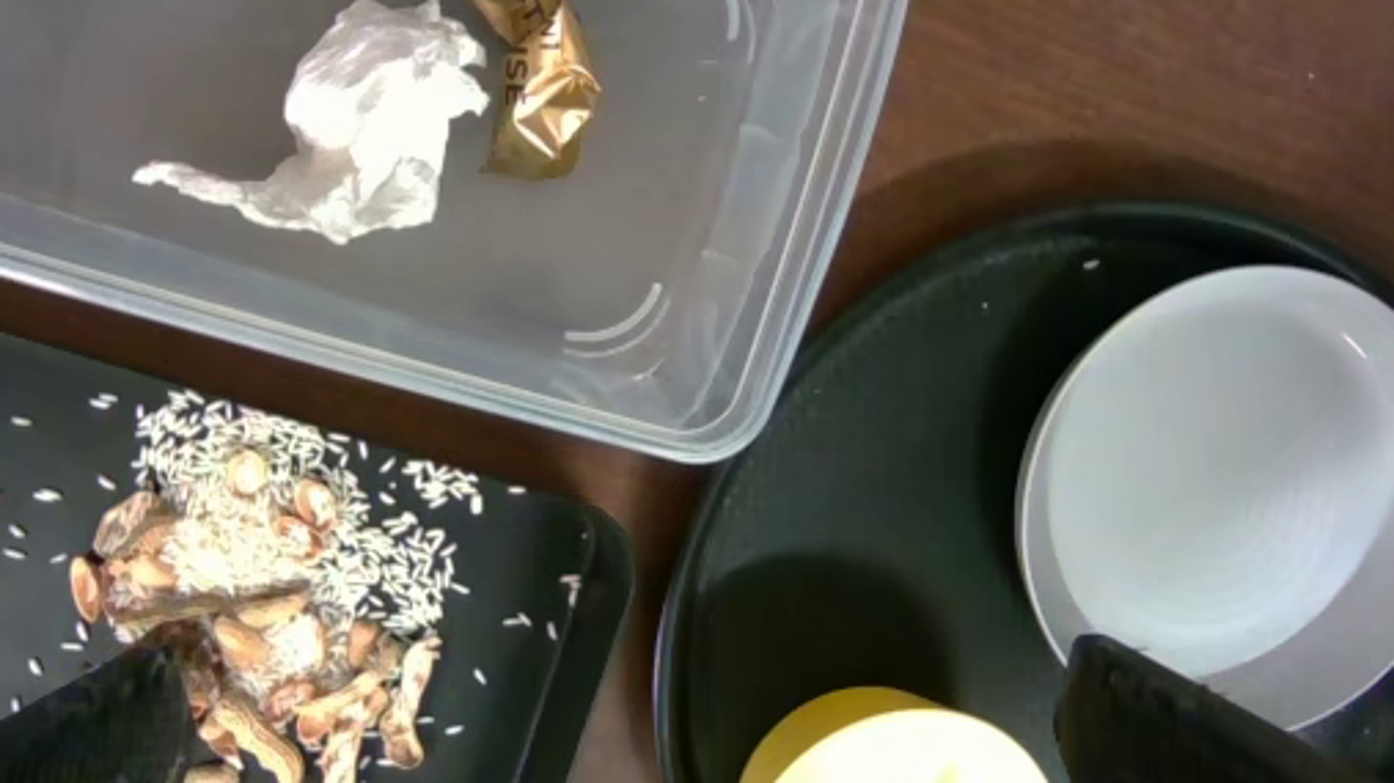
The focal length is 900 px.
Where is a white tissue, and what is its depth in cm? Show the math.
Pixel: (383, 86)
Endpoints: (254, 219), (478, 45)
Apparent size = sqrt((478 - 254)^2 + (219 - 45)^2) = 284 px
True size: about 8.9 cm
Depth = focal length * true size / apparent size = 900 * 8.9 / 284 = 28.2 cm
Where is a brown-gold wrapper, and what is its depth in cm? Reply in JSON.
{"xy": [540, 119], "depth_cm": 28.9}
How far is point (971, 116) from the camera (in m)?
0.341
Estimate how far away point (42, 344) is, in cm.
30.2
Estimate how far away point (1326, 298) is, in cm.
34.6
